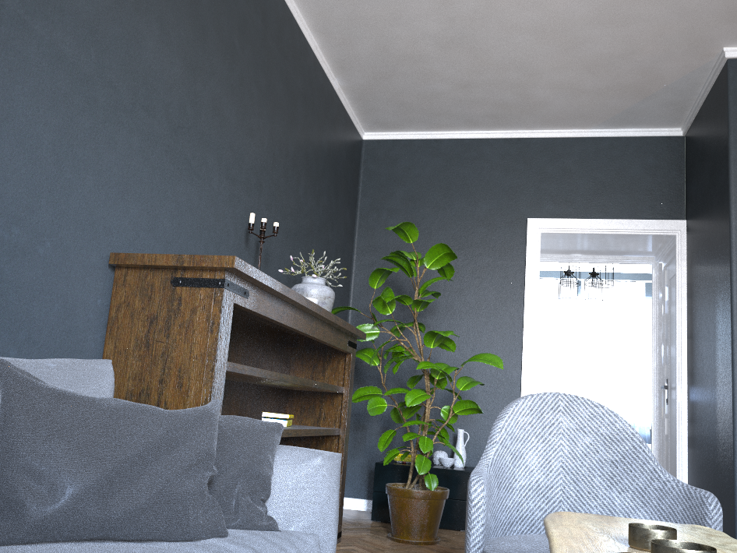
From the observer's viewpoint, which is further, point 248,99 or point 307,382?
point 248,99

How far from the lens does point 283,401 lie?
3949mm

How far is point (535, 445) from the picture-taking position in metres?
2.00

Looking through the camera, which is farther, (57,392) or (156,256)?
(156,256)

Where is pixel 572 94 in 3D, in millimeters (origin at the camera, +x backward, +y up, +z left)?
(-4826, 1267, -1420)

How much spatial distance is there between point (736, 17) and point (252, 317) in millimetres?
3090

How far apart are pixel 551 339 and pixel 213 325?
25.9 feet

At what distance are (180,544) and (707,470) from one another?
378 cm

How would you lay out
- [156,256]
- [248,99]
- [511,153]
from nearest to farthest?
[156,256], [248,99], [511,153]

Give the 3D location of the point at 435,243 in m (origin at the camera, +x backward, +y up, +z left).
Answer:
(-5.45, 0.26, -0.53)

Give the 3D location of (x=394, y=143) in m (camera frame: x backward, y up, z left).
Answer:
(-5.70, 1.09, -0.22)

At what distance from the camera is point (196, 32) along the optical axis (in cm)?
291

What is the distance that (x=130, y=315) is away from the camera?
2.30 meters

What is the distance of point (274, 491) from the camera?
176 centimetres

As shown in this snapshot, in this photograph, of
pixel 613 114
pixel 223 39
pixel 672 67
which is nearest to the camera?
pixel 223 39

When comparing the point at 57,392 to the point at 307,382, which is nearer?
the point at 57,392

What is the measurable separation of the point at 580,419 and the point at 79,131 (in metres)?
1.78

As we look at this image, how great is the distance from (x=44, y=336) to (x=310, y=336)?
4.34ft

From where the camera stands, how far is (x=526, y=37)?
4.18 metres

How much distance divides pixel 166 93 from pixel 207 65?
398 mm

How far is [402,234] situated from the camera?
14.4 feet

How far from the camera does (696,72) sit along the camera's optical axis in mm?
4399

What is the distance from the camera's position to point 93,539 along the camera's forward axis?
1.34 m
